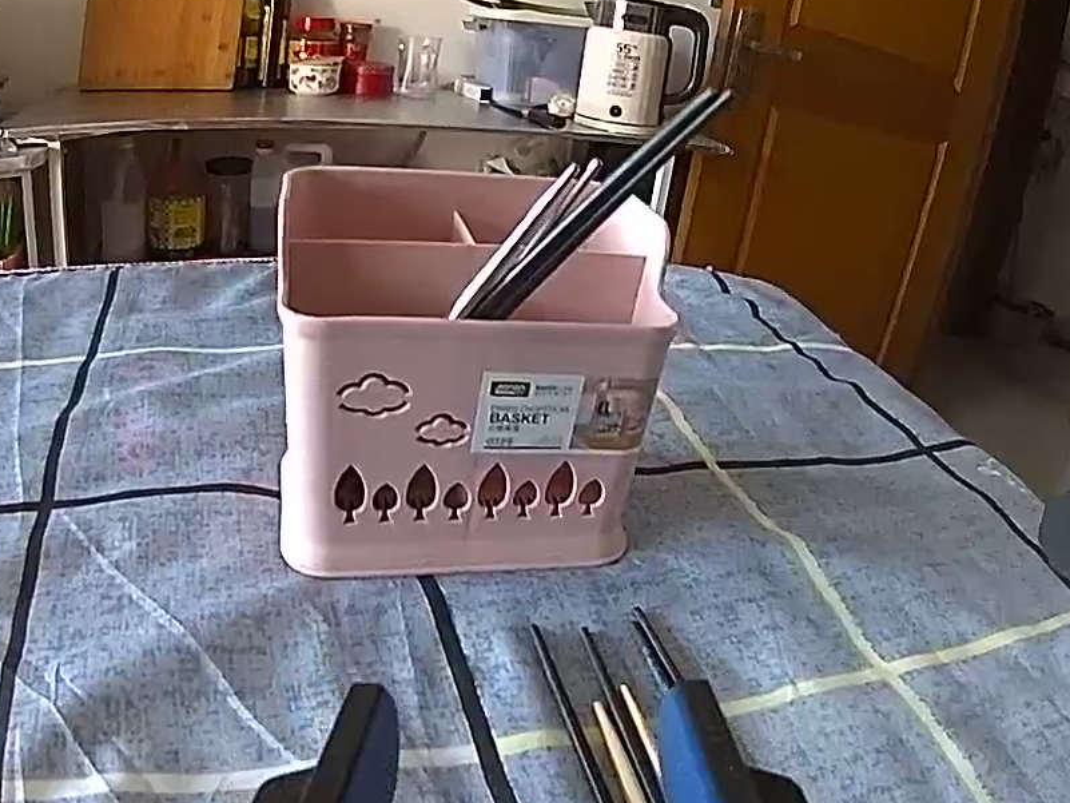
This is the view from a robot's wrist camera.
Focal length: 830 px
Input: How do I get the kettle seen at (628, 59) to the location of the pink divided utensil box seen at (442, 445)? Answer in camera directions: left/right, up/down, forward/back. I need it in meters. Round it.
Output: 0.20 m left / 0.68 m down / 0.89 m back.
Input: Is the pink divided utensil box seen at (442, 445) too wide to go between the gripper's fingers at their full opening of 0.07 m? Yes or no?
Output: Yes.
